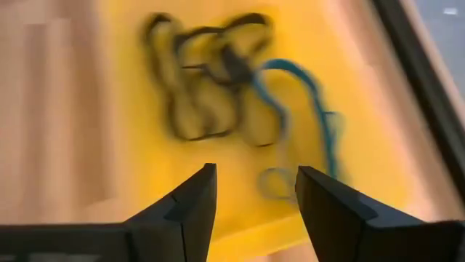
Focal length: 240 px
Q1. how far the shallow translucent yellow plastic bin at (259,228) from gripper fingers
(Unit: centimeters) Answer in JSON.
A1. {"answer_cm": 12.4}

